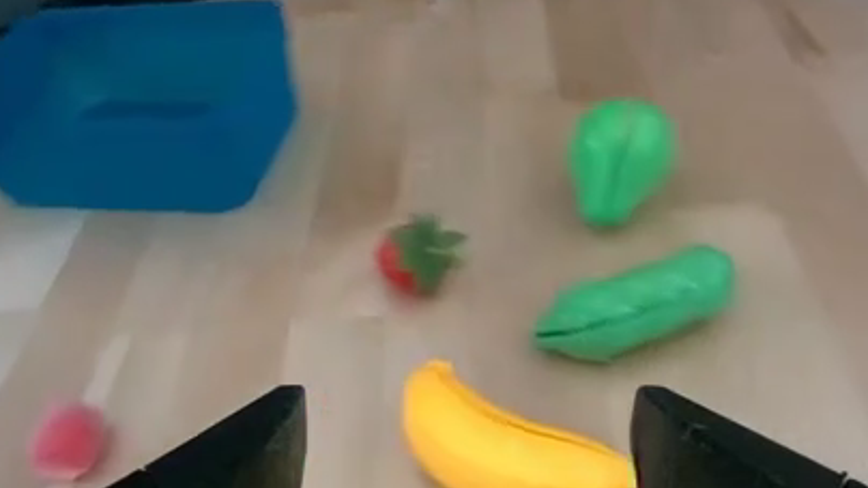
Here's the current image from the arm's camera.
tool tip to the banana = 134 mm
tool tip to the small red toy strawberry at (415, 254) = 209 mm
